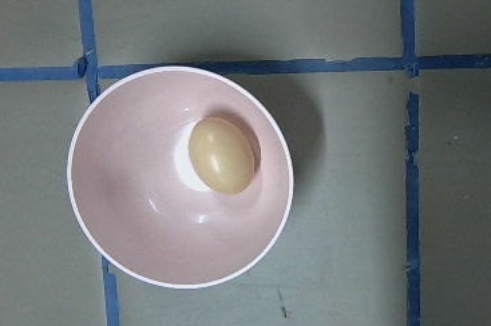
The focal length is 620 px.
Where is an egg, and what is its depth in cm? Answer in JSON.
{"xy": [218, 146], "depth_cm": 44.0}
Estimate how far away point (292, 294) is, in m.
0.489
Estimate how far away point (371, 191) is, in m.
0.474
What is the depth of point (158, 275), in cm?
41.9
